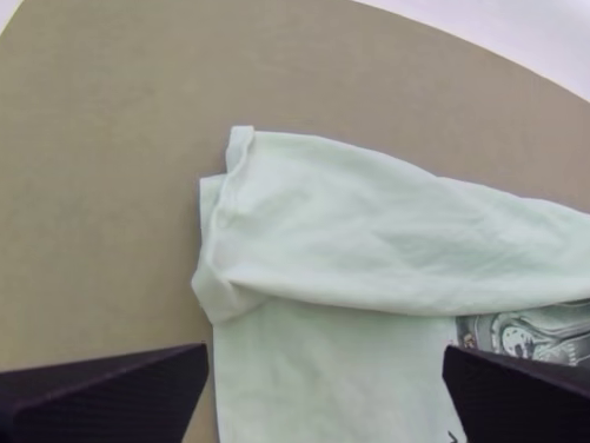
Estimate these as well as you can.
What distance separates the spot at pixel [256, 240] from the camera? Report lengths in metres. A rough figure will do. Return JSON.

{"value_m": 0.27}

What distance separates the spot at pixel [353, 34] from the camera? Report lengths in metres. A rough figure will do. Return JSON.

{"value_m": 0.41}

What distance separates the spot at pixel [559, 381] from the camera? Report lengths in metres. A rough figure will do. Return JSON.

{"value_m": 0.06}

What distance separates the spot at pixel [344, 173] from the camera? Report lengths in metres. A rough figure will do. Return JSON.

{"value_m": 0.32}

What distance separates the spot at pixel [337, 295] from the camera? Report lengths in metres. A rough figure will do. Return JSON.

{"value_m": 0.26}

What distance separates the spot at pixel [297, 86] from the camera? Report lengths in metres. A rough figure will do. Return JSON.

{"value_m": 0.36}

